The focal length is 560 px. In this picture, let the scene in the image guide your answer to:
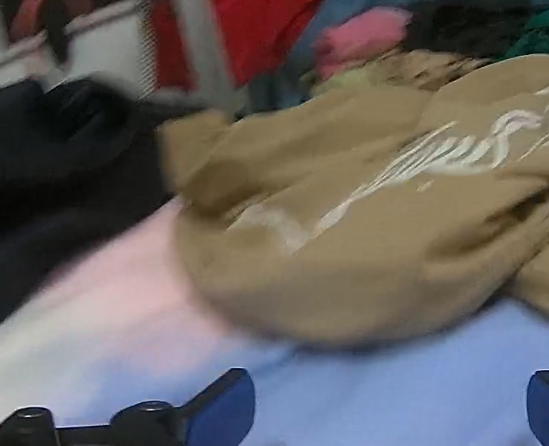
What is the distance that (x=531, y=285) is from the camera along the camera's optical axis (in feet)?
0.700

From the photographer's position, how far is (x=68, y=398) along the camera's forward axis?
0.889ft

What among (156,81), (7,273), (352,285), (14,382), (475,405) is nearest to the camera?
(475,405)

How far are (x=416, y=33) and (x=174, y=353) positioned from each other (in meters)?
1.112

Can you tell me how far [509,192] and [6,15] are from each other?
1.689 m

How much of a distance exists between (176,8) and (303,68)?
0.461 meters

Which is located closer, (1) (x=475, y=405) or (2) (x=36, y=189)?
(1) (x=475, y=405)

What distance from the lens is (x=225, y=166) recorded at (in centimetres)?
35.6

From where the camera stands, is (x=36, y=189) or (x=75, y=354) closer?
(x=75, y=354)

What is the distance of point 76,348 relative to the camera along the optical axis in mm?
309

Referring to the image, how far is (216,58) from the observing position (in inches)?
43.20

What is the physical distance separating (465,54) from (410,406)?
1073 mm

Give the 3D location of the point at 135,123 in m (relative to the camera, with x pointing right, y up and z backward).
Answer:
(-0.116, 0.080, -0.440)

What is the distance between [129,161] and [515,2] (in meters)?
1.102

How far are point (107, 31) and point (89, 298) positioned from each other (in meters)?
1.278

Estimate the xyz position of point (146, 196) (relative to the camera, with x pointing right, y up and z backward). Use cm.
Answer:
(-10.5, 2.1, -44.4)

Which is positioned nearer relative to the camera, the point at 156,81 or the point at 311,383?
the point at 311,383

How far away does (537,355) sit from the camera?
0.200 meters

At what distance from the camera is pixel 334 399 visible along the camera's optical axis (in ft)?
0.722

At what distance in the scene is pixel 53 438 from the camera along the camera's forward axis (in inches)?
3.40

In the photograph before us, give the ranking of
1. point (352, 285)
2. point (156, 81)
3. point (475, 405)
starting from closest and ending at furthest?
point (475, 405) < point (352, 285) < point (156, 81)

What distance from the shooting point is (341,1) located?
1307 millimetres

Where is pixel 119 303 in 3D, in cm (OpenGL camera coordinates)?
(-9.9, -4.9, -34.0)
